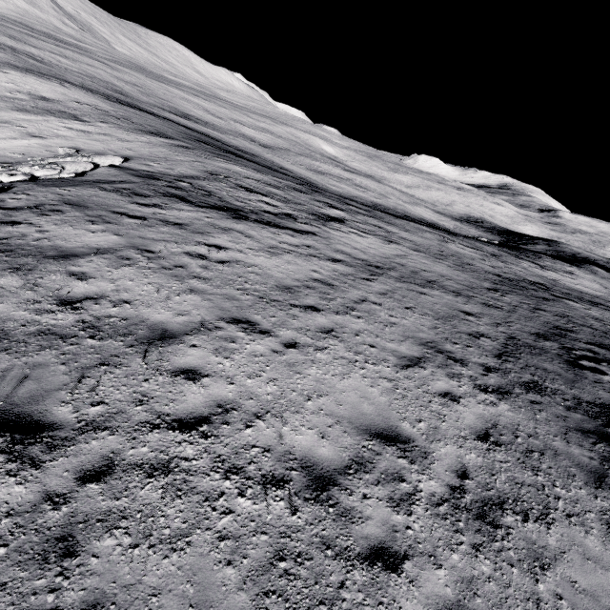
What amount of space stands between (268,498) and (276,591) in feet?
3.27

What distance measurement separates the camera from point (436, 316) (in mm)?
10867

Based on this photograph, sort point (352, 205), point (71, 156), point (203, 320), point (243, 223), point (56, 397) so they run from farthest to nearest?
point (352, 205)
point (71, 156)
point (243, 223)
point (203, 320)
point (56, 397)

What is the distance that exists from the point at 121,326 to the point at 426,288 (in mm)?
11480

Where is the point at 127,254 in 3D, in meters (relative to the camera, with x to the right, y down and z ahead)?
(-4.93, -1.41, 8.45)

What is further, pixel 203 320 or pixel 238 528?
pixel 203 320

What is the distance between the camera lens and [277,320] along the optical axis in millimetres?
7758

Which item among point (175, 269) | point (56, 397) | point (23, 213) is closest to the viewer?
point (56, 397)

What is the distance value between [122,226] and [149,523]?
908cm

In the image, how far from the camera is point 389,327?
361 inches

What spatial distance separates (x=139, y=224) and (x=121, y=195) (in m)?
3.07

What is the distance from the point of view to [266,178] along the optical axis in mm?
22438

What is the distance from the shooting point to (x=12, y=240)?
27.4 ft

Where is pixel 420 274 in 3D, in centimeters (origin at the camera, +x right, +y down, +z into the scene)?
(558, -145, 1469)

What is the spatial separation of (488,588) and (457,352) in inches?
233

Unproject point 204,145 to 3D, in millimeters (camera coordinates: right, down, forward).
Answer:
(-10169, -16145, 30844)

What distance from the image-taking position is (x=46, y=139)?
19188 millimetres

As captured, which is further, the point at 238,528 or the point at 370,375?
the point at 370,375

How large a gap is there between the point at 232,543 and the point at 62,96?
39.8 m

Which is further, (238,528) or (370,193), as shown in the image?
(370,193)

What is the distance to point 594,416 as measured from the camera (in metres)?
7.95

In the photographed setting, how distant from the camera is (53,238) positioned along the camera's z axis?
8.66 meters

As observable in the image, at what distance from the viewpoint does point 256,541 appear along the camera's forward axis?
3820 millimetres
